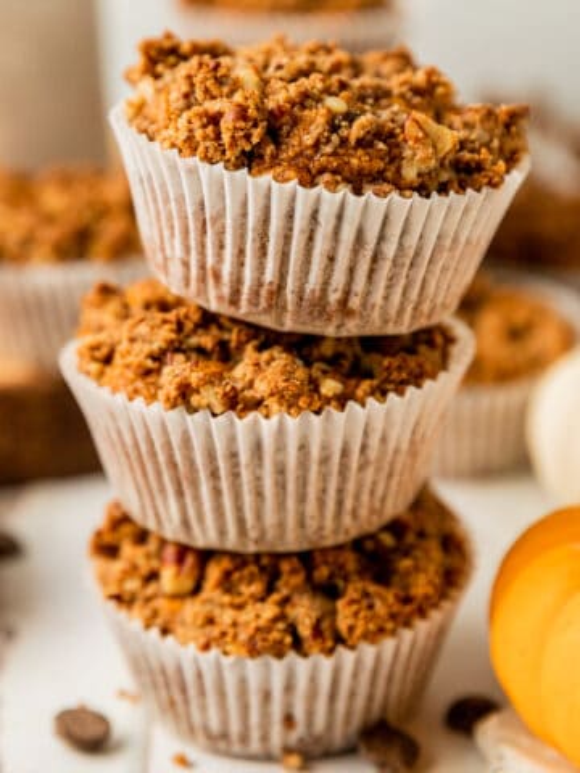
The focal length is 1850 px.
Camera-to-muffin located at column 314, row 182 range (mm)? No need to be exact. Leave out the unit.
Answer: 296
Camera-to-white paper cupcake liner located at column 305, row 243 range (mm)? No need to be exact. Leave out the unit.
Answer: 303
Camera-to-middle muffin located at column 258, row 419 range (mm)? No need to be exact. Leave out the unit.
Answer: 307
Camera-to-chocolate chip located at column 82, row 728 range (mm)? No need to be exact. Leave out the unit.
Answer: 338
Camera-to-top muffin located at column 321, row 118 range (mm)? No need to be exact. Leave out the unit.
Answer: 298
